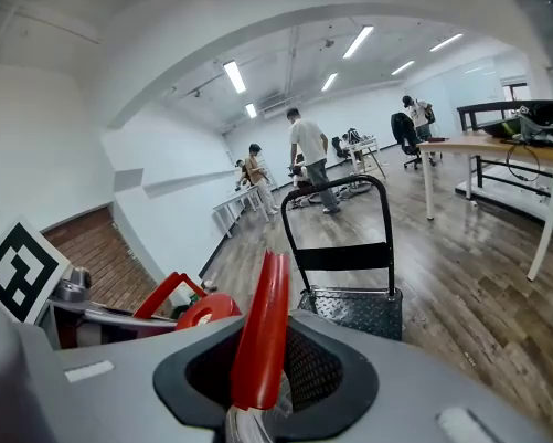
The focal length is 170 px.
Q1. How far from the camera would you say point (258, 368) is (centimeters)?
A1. About 5.7 cm.

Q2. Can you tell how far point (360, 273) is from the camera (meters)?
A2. About 1.199 m.

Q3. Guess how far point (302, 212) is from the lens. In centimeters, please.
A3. It's roughly 301.0 cm from the lens.

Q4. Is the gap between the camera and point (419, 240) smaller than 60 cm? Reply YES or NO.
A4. NO

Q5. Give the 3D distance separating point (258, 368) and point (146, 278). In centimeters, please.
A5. approx 190.6 cm

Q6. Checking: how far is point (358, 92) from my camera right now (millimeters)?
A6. 4877 mm from the camera.

